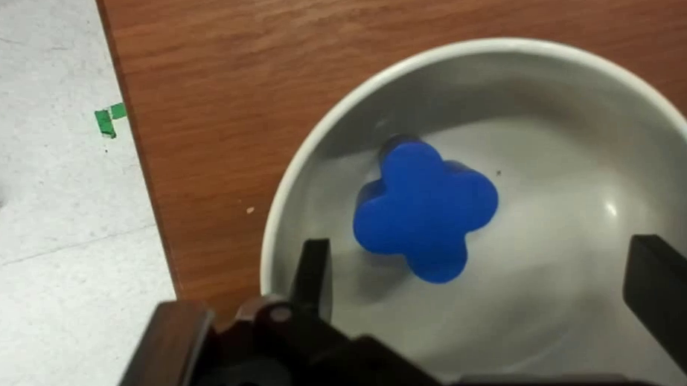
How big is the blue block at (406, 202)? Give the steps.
Real size ≈ 3.6 cm
Edge pixels: (371, 182), (466, 235)
Size in pixels = √((466 - 371)² + (235 - 182)²) = 109 px
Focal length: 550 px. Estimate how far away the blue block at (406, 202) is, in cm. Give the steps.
Distance from the camera = focal length · real size / size in pixels = 550 · 3.6 / 109 = 18.2 cm
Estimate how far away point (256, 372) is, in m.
0.111
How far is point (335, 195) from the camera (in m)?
0.185
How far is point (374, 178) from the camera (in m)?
0.190
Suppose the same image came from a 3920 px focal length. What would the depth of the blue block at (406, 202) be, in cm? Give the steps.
Distance from the camera = focal length · real size / size in pixels = 3920 · 3.6 / 109 = 129.5 cm
